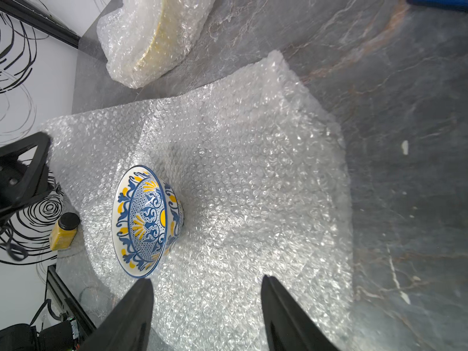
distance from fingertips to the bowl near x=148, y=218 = 186 mm
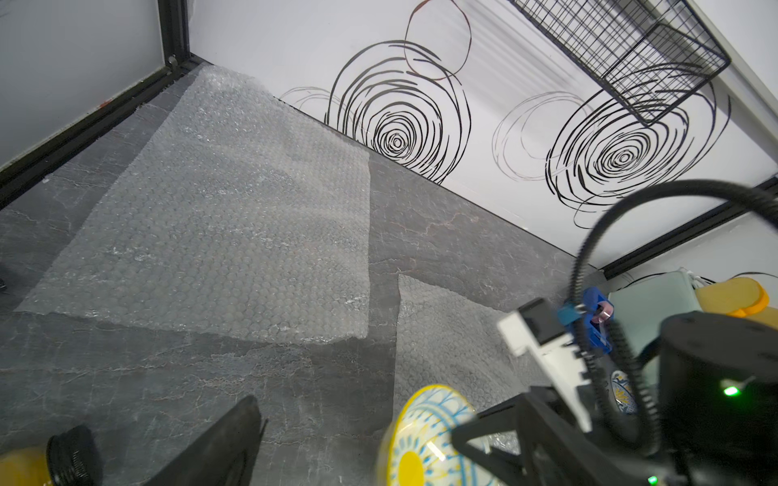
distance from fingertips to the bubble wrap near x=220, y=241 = 291 mm
